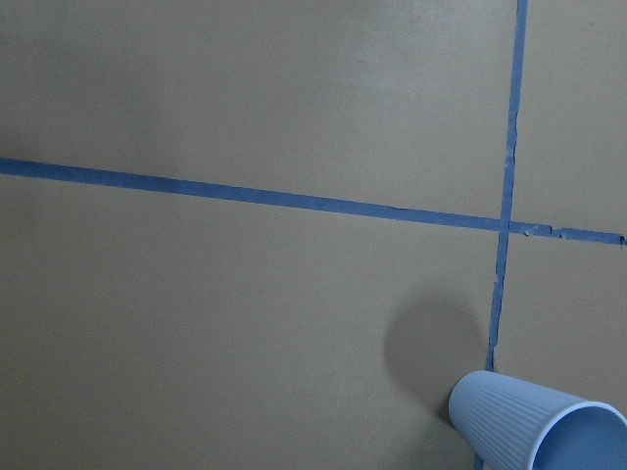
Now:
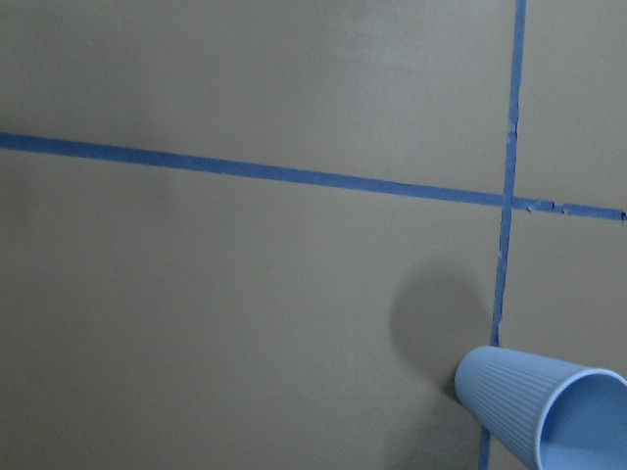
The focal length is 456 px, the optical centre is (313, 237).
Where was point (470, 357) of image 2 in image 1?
[465, 382]
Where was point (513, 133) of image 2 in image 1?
[511, 158]
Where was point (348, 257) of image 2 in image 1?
[343, 281]
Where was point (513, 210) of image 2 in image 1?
[510, 234]
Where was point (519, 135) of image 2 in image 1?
[517, 160]
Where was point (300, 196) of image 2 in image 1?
[296, 220]
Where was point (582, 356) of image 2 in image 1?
[579, 382]
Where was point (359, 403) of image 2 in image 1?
[352, 428]
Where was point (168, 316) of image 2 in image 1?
[162, 339]
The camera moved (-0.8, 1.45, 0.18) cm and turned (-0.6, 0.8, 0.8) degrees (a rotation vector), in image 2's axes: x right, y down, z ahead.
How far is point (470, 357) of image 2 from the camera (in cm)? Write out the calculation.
Same point in image 1: (465, 382)
Lens distortion: small
With the camera's turn undone = (465, 382) rotated by (0.6, -0.8, -0.8) degrees = (459, 374)
Parallax in y = 374 - 357 = 17 px
Pixels from centre = 374 - 237 = 137 px
Depth = (focal length * move down - pixels from centre * move ahead) / parallax = (456 * 1.45 - 137 * 0.18) / 17 = (661.2 - 24.66) / 17 = 636.54 / 17 = 37.4 cm
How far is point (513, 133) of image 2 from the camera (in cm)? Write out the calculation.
Same point in image 1: (511, 158)
Lens distortion: small
With the camera's turn undone = (511, 158) rotated by (0.6, -0.8, -0.8) degrees = (503, 151)
Parallax in y = 151 - 133 = 18 px
Pixels from centre = 151 - 237 = -86 px
Depth = (focal length * move down - pixels from centre * move ahead) / parallax = (456 * 1.45 - (-86) * 0.18) / 18 = (661.2 - (-15.48)) / 18 = 676.68 / 18 = 37.6 cm
